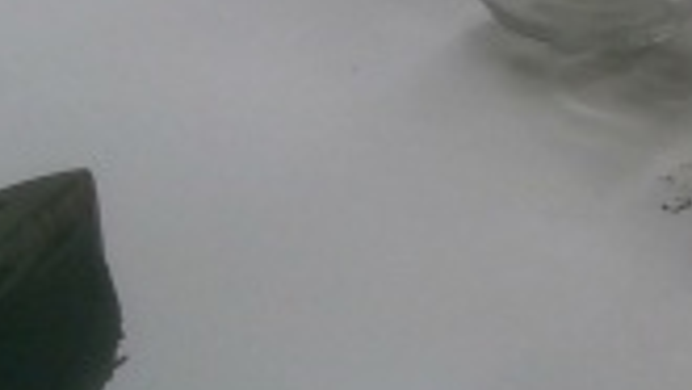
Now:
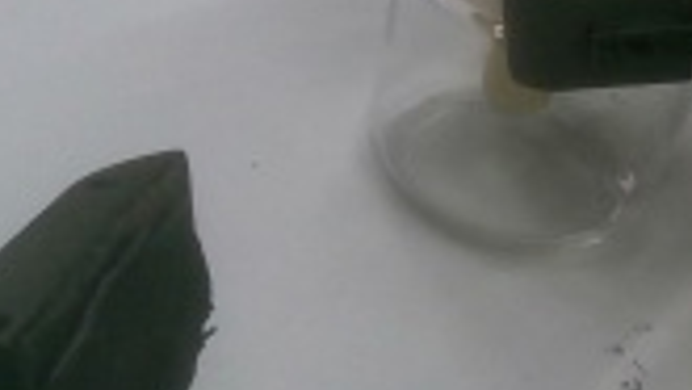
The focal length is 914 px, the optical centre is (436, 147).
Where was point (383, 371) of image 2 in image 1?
[484, 184]
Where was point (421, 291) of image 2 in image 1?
[505, 137]
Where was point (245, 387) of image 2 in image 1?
[376, 195]
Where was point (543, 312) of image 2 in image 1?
[608, 148]
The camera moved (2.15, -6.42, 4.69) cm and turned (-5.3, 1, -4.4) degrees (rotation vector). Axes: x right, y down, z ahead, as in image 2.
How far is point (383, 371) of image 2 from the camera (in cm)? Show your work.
In image 1: (484, 184)
Lens distortion: small
Corrected for the turn = (484, 184) rotated by (5.3, -1, 4.4) degrees = (468, 102)
Shift in y = 102 - 371 = -269 px
Pixels from centre = 102 - 147 = -45 px
Depth = (focal length * move down - pixels from centre * move ahead) / shift = (914 * (-6.42) - (-45) * 4.69) / (-269) = (-5867.88 - (-211.05)) / (-269) = -5656.83 / (-269) = 21.0 cm
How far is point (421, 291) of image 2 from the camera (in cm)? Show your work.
In image 1: (505, 137)
Lens distortion: small
Corrected for the turn = (505, 137) rotated by (5.3, -1, 4.4) degrees = (493, 57)
Shift in y = 57 - 291 = -234 px
Pixels from centre = 57 - 147 = -90 px
Depth = (focal length * move down - pixels from centre * move ahead) / shift = (914 * (-6.42) - (-90) * 4.69) / (-234) = (-5867.88 - (-422.1)) / (-234) = -5445.78 / (-234) = 23.3 cm
